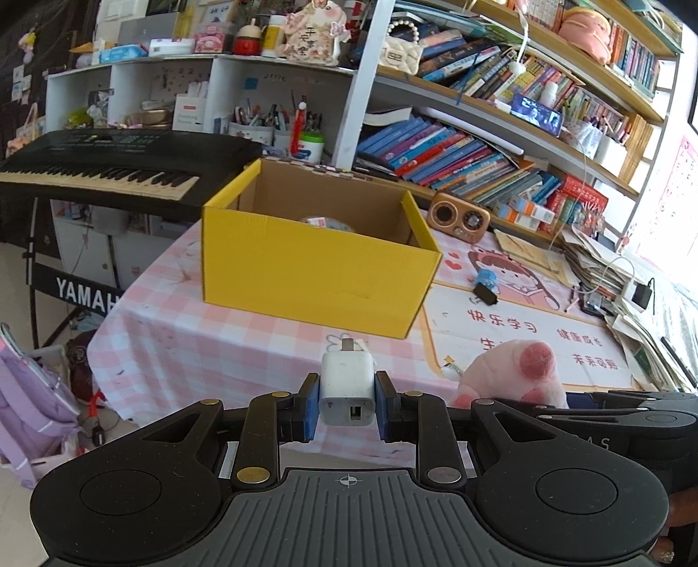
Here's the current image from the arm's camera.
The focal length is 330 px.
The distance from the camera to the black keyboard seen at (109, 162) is 57.2 cm.
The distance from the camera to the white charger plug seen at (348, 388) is 13.0 cm.
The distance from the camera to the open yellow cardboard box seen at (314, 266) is 31.3 cm.
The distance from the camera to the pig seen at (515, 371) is 18.3 cm.
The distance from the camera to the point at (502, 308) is 49.7 cm.
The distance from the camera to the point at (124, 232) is 94.7 cm.
